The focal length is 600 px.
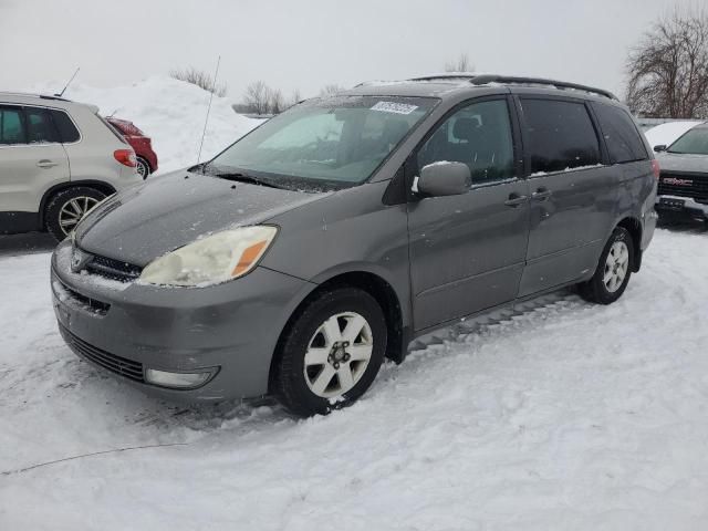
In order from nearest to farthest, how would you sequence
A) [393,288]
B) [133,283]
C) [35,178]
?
[133,283] → [393,288] → [35,178]

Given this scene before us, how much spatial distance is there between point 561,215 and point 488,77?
1084 millimetres

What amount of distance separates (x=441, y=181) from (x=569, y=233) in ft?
5.29

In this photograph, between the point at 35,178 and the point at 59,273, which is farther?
the point at 35,178

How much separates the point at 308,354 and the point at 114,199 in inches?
65.4

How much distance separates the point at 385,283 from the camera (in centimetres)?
320

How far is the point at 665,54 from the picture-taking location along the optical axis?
116 feet

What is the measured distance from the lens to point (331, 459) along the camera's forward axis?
2719 mm

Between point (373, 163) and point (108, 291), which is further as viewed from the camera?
point (373, 163)

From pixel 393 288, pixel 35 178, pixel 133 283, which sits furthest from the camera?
pixel 35 178

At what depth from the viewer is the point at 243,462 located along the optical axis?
8.86 feet

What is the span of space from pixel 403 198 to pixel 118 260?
148cm

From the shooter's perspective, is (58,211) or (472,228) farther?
(58,211)

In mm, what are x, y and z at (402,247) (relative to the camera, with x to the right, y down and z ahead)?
(259, -98, 3207)

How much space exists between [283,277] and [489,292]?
5.30 ft

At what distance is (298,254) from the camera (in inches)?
110

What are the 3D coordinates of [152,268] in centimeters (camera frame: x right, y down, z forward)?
(-91, 1, 270)

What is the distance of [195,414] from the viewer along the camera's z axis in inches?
123

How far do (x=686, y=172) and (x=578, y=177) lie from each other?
5490 mm

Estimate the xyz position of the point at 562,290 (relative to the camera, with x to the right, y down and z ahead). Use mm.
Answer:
(1894, 226, 5418)

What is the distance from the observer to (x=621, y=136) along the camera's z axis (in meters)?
4.98

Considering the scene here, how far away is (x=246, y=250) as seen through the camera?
2707 millimetres

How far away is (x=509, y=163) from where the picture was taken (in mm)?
3867
